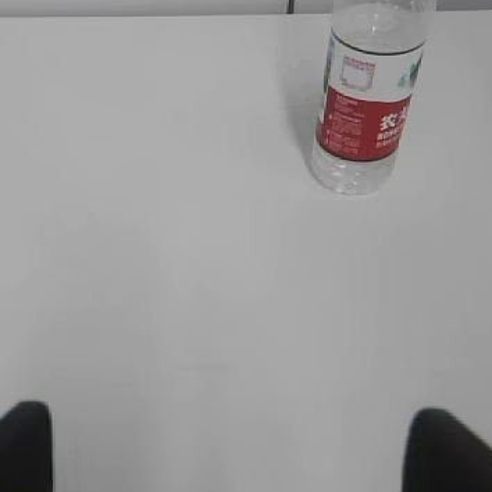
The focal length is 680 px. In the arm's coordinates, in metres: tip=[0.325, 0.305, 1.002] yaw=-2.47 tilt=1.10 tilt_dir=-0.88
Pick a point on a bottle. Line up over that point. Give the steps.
Bottle: pixel (371, 92)
Spot straight below the gripper: below the image
Error right in the image: about 0.086 m
Error up in the image: about 0.322 m
Image right, in the arm's axes = (cos(yaw), sin(yaw)) = (cos(-2.47), sin(-2.47)) = (-0.783, -0.622)
Image up, in the arm's axes = (-sin(yaw), cos(yaw)) = (0.622, -0.783)
Move = error right * image right + error up * image up = 0.086 * (-0.783, -0.622) + 0.322 * (0.622, -0.783) = (0.133, -0.306) m
Goal = tip + move = (0.325, 0.305) + (0.133, -0.306) = (0.458, -0.001) m
Length of the move = sqrt(0.133^2 + (-0.306)^2) = 0.334 m
Already lined up (within 0.02 m)? 0.334 >= 0.02, so no
